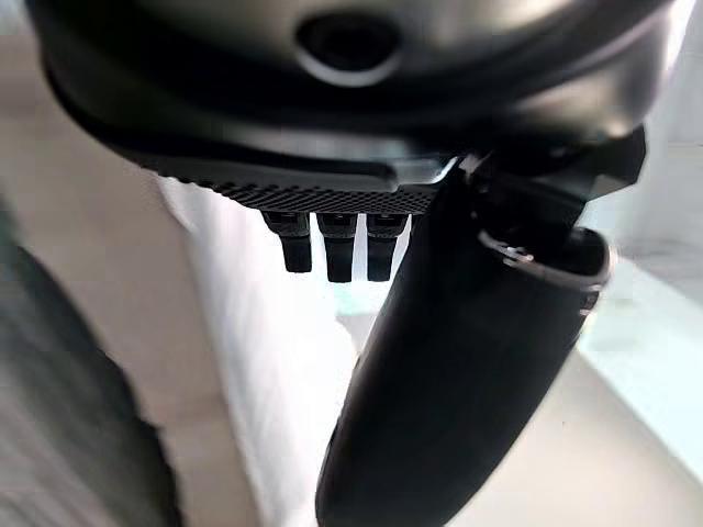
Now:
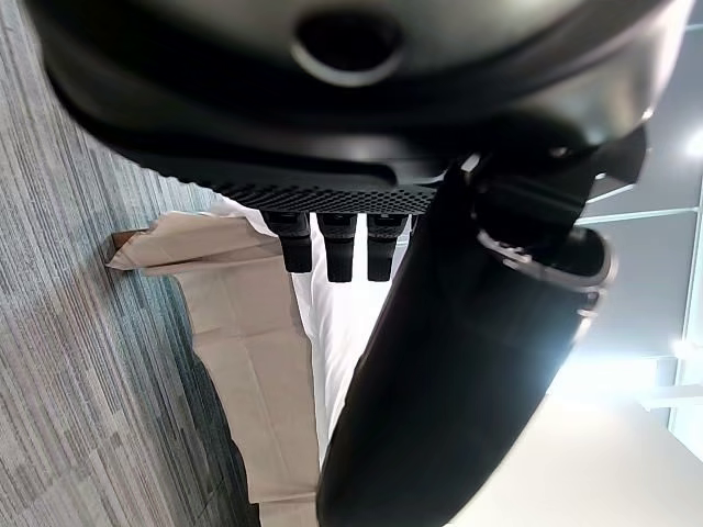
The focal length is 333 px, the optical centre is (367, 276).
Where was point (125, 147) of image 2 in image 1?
on the gripper
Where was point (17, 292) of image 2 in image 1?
out of view
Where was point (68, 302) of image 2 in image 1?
out of view
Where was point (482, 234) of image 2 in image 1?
on the gripper
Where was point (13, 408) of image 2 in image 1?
out of view
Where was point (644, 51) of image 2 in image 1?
on the gripper
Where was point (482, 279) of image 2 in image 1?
on the gripper
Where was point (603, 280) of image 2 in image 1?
on the gripper
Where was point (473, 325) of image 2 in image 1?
on the gripper
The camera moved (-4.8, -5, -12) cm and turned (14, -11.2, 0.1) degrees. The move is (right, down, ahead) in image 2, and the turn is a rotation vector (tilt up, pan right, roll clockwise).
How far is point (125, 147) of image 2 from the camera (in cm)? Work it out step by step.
Match in image 1: it moves with the camera, so can't triangulate
Depth by eye: about 6.0 cm
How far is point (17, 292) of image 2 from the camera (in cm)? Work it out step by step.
Match in image 1: out of view, so can't triangulate
Depth by eye: about 65.7 cm
